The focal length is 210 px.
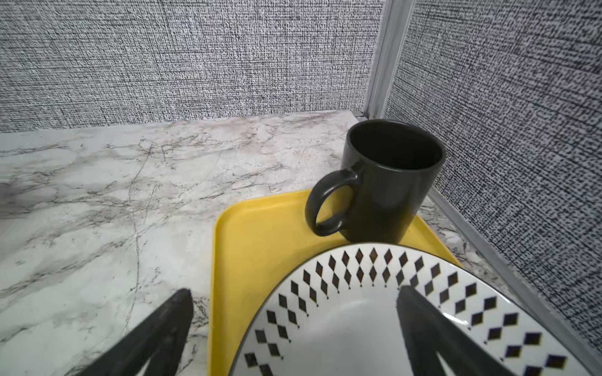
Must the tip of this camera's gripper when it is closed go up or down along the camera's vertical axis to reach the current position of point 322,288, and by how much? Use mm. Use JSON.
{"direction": "down", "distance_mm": 28}

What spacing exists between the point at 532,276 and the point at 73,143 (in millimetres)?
684

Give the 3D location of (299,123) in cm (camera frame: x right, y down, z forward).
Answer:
(1.3, -11.5, 43.6)

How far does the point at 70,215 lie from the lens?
9.77 inches

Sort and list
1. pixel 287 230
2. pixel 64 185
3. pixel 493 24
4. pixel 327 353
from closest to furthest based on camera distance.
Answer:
pixel 327 353, pixel 287 230, pixel 493 24, pixel 64 185

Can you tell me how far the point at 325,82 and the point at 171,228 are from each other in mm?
382

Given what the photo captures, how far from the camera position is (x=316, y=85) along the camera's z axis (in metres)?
0.45

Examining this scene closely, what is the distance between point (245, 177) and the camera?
306 mm

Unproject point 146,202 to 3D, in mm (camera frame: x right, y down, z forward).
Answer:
(-186, 24, 266)

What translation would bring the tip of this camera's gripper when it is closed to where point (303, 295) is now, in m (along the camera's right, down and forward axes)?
(0.007, 0.029, 0.064)

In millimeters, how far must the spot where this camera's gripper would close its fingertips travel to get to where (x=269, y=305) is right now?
54

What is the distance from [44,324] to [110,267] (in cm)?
5.1

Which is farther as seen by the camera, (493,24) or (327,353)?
(493,24)

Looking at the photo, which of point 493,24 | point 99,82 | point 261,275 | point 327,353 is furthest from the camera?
point 99,82

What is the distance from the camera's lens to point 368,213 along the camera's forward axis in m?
0.19

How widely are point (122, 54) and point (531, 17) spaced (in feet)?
1.87

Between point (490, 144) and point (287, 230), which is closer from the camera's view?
point (287, 230)

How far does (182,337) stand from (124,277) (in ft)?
0.51

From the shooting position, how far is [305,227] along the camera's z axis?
23.4cm

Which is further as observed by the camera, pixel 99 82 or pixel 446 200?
pixel 99 82

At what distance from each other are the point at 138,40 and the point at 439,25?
0.49 meters

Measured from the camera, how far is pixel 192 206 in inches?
10.37

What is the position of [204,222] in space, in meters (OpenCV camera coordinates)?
(-0.104, 0.043, 0.245)

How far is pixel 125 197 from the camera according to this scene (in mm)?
271

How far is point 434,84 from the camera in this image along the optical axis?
0.35m

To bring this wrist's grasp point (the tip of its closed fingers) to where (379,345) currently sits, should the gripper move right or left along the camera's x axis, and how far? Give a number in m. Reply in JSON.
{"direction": "right", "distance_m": 0.062}

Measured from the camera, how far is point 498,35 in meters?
0.26
